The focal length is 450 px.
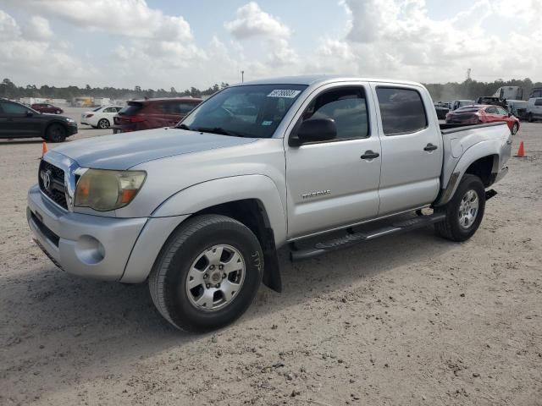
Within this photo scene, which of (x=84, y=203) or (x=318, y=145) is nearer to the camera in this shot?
(x=84, y=203)

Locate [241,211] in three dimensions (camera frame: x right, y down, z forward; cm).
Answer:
(-23, 6, 360)

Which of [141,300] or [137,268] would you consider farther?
[141,300]

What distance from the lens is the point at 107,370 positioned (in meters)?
2.91

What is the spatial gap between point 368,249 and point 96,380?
333 centimetres

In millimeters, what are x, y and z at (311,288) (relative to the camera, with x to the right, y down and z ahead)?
(372, 787, 4184)

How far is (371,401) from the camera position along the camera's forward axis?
2627 millimetres

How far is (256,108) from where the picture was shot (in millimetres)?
4027

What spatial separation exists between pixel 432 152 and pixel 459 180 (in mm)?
582

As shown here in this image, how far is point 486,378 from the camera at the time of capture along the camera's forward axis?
2.83 m

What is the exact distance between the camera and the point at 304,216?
376 centimetres

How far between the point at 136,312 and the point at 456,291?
2818 millimetres

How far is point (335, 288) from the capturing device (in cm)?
417

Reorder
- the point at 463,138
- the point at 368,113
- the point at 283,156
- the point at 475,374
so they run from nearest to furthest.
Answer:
the point at 475,374
the point at 283,156
the point at 368,113
the point at 463,138

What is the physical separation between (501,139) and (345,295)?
3.21 metres

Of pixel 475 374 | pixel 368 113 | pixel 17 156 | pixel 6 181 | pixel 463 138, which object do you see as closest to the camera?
pixel 475 374

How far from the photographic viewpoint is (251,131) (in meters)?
3.79

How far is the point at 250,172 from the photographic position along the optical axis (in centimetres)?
335

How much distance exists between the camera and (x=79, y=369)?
292cm

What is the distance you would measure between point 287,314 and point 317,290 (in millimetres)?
550

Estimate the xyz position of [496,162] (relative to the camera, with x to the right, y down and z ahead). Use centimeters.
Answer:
(281, -50, 563)

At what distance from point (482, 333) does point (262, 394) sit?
177 centimetres

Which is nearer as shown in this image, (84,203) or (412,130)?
(84,203)
